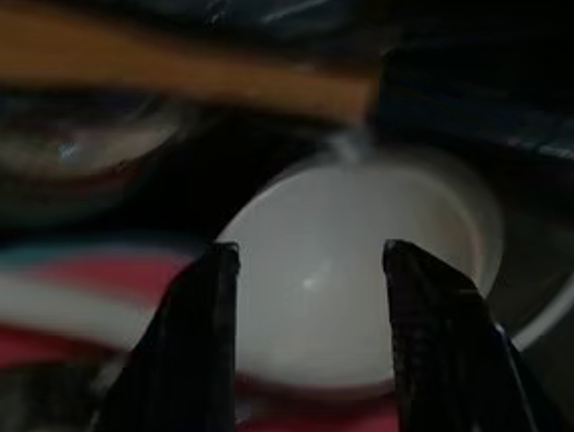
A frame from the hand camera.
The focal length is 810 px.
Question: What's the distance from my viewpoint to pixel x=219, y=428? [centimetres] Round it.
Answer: Roughly 8 centimeters

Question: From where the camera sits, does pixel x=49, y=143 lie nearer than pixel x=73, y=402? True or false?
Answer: False

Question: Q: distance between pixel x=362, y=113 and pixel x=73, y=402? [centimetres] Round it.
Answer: Roughly 11 centimeters

